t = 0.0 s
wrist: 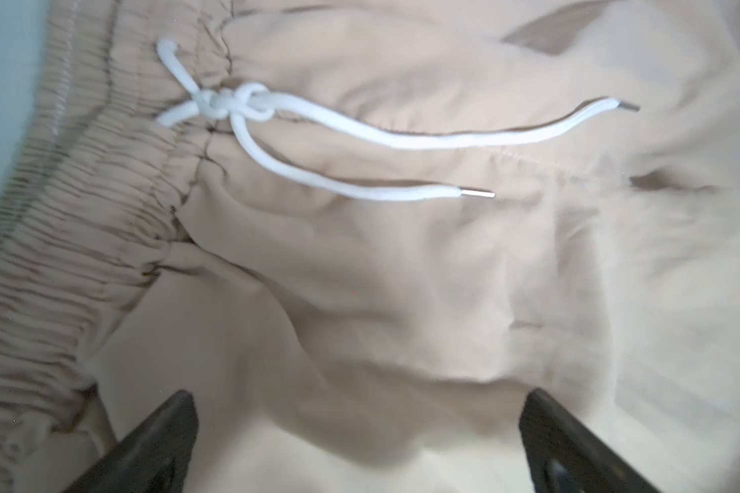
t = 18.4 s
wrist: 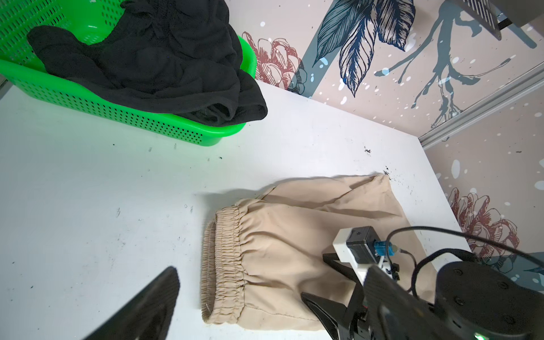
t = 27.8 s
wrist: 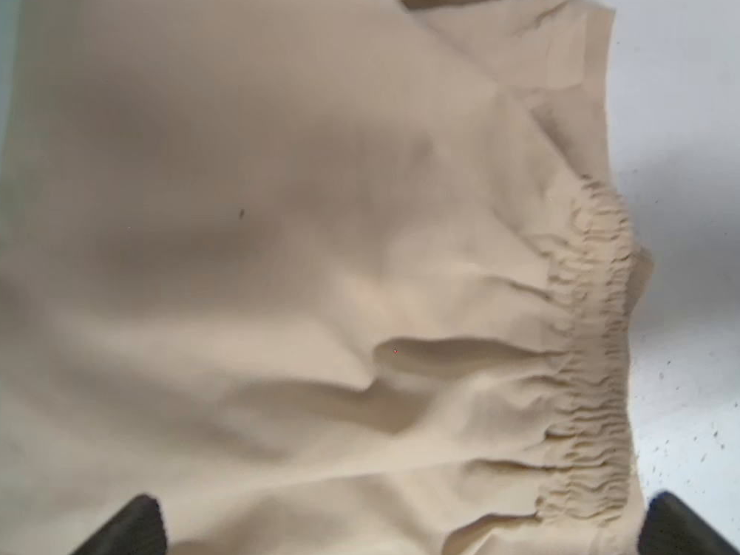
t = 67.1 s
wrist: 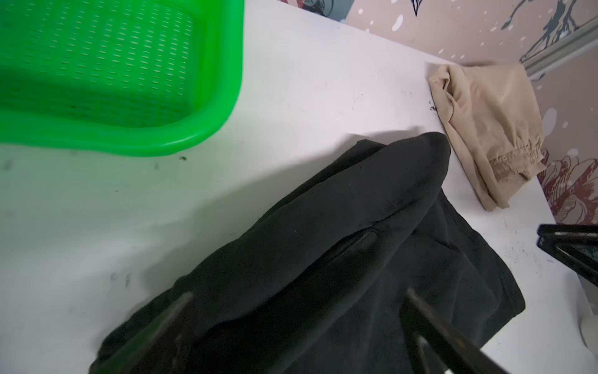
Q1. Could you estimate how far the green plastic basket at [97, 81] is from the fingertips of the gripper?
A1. 26.0 centimetres.

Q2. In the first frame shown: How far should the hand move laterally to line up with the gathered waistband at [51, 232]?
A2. Left by 11.2 centimetres.

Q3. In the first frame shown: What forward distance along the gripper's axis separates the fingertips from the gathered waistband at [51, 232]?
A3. 4.8 centimetres.

